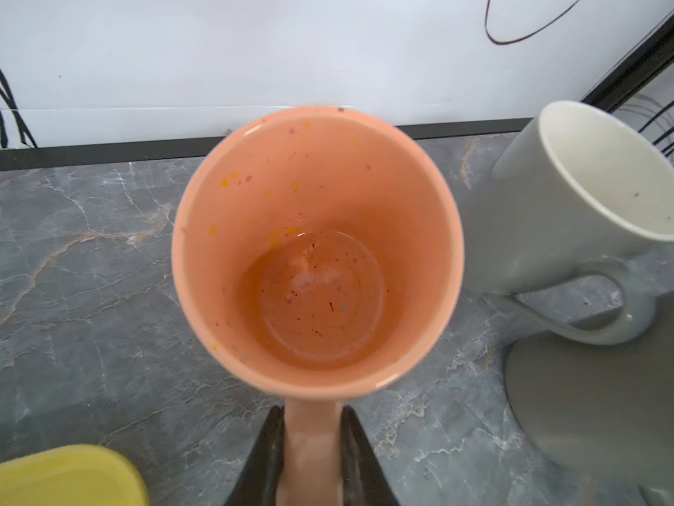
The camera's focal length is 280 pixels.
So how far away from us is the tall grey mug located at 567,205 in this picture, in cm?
13.3cm
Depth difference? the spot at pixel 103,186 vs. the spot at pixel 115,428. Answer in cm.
5.1cm
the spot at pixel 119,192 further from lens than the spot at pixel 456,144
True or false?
false
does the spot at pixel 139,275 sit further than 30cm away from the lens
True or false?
false
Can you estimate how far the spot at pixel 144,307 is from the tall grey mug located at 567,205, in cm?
21.6cm
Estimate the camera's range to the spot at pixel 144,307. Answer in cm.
15.1cm
